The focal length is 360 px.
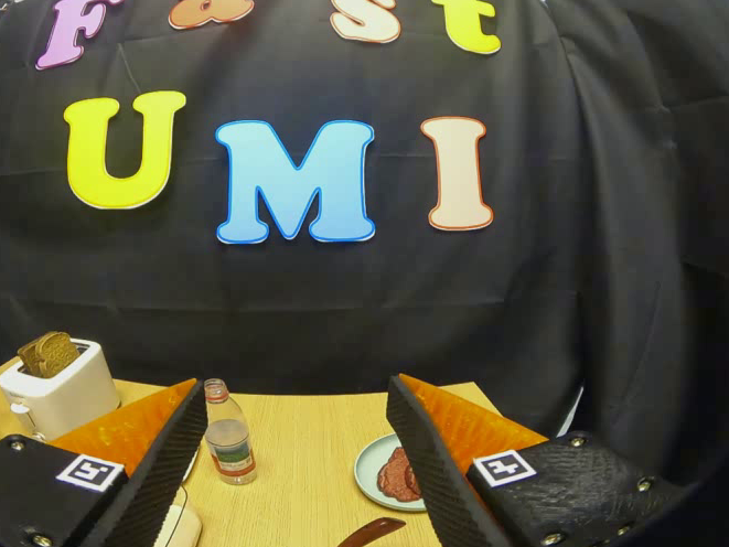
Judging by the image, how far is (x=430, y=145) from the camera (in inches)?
29.48

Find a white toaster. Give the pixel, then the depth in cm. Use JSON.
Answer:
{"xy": [62, 394], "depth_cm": 35.9}

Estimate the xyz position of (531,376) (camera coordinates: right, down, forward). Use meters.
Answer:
(0.450, 0.314, 0.831)

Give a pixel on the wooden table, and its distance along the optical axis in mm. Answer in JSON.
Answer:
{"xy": [304, 493], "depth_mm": 424}

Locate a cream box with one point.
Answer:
(171, 536)

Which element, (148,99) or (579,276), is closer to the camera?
(148,99)

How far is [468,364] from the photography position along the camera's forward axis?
843 millimetres

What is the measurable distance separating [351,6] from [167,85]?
20.91 inches

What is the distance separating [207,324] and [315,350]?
0.819ft

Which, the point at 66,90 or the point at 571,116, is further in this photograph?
the point at 571,116

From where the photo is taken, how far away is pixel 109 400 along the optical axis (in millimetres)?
502

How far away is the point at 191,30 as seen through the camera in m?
0.592

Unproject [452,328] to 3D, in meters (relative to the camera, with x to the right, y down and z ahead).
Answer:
(0.212, 0.149, 0.819)

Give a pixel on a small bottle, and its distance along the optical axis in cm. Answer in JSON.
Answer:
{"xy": [226, 437], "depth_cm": 38.4}

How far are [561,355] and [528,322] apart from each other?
0.485ft

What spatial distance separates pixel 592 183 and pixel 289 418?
0.904 m

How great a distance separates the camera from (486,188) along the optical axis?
78.6 centimetres

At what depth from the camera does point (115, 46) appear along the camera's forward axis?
0.547m

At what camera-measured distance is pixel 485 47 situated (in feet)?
2.432

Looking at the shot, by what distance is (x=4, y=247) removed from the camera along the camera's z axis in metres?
0.541

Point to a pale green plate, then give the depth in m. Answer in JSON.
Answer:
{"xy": [367, 484], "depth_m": 0.442}
